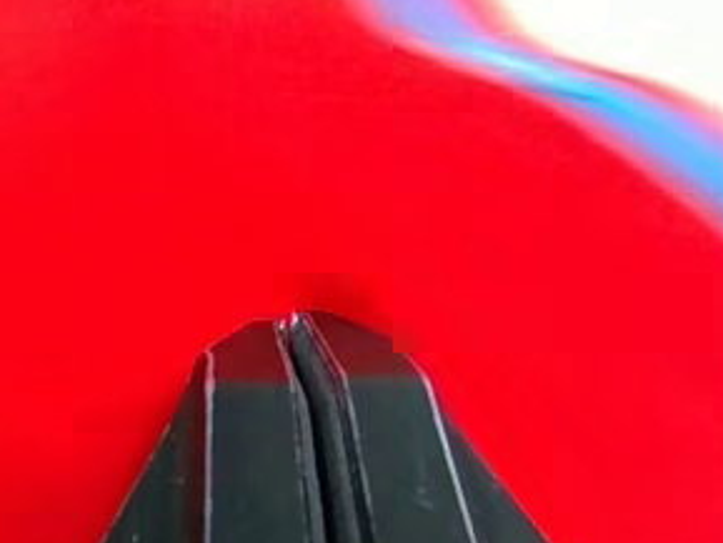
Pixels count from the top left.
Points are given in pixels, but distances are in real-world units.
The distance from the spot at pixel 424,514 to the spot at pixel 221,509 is 0.013 m.
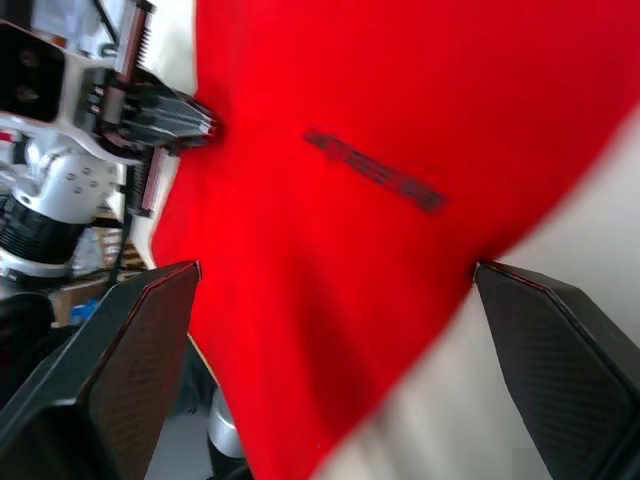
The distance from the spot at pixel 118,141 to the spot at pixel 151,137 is 0.022 m.
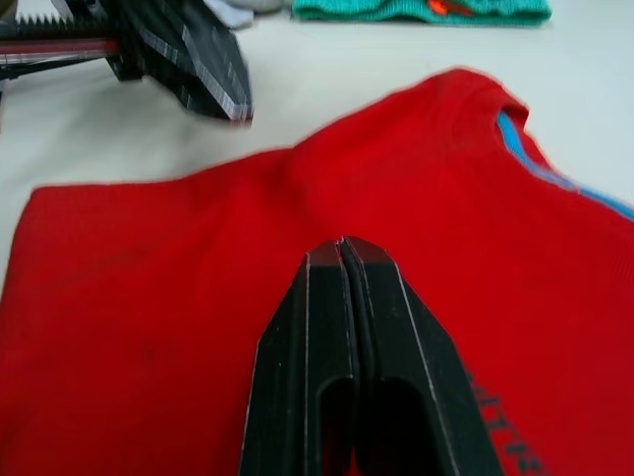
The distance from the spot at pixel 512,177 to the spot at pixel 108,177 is 0.175 m.
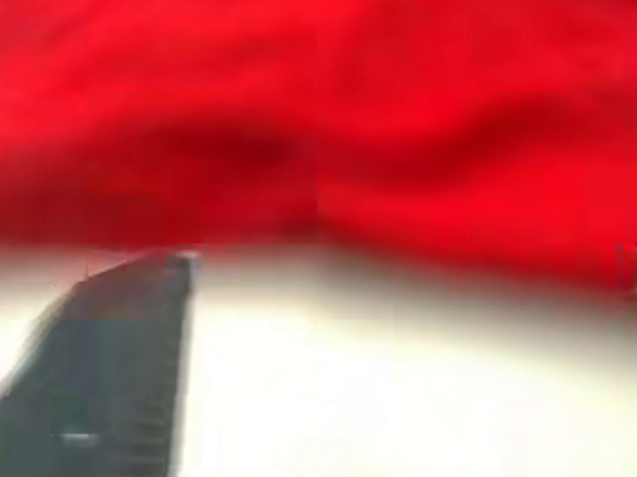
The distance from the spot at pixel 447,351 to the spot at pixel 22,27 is 0.138 m.
